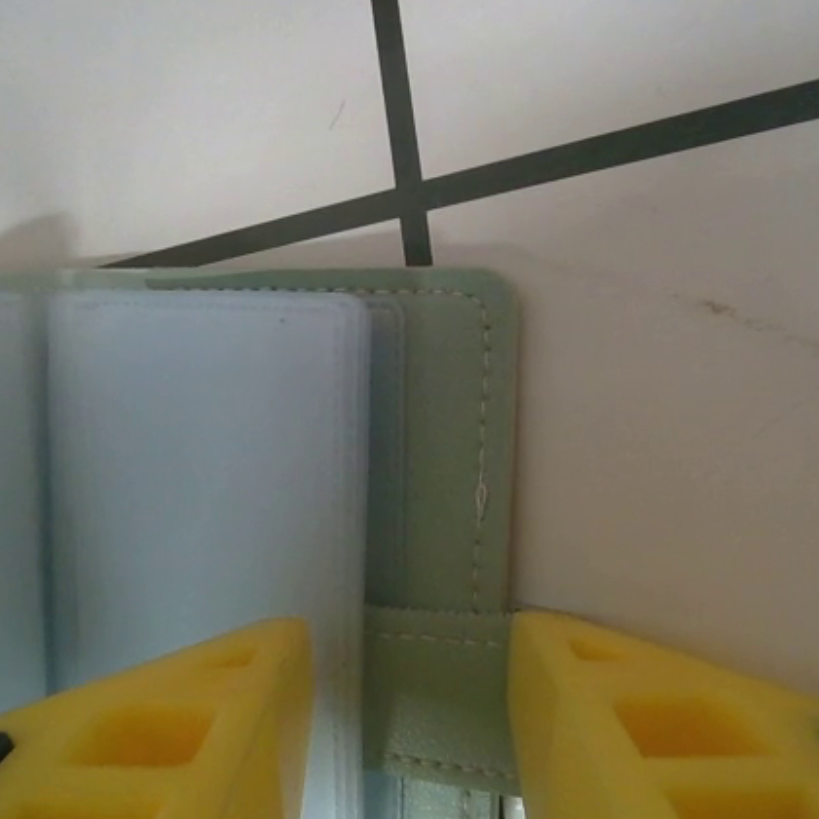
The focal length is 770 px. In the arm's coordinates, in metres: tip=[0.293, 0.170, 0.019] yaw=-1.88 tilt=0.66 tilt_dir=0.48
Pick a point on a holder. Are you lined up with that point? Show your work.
Holder: pixel (447, 404)
Where the gripper would land, going straight down: (423, 650)
Error right in the image: about 0.004 m
Error up in the image: about 0.031 m
Image right, in the arm's axes = (cos(yaw), sin(yaw)) = (cos(-1.88), sin(-1.88)) = (-0.304, -0.953)
Image up, in the arm's axes = (-sin(yaw), cos(yaw)) = (0.953, -0.304)
Move = error right * image right + error up * image up = 0.004 * (-0.304, -0.953) + 0.031 * (0.953, -0.304) = (0.028, -0.013) m
Goal = tip + move = (0.293, 0.170) + (0.028, -0.013) = (0.321, 0.157) m
Distance to move = sqrt(0.028^2 + (-0.013)^2) = 0.031 m
Lined up (within 0.02 m)? 0.031 >= 0.02, so no
